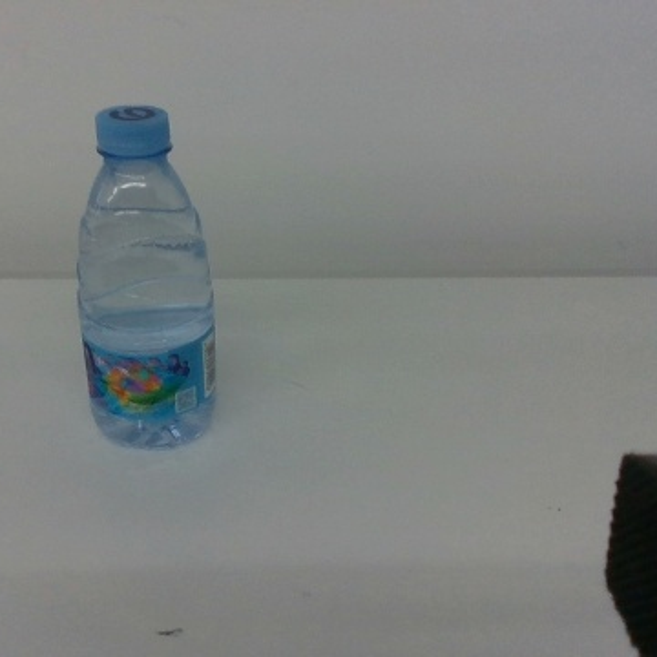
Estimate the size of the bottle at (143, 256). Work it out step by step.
Real size ≈ 16.0 cm
Endpoints: (136, 105), (152, 448)
Apparent size = sqrt((152 - 136)^2 + (448 - 105)^2) = 343 px
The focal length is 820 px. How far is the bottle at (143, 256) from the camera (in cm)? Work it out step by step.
Distance from the camera = focal length * real size / apparent size = 820 * 16.0 / 343 = 38.3 cm
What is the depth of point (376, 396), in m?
0.473
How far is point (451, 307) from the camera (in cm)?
57.1
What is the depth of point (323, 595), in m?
0.344
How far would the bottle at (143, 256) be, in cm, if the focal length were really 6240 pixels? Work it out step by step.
Distance from the camera = focal length * real size / apparent size = 6240 * 16.0 / 343 = 291.1 cm
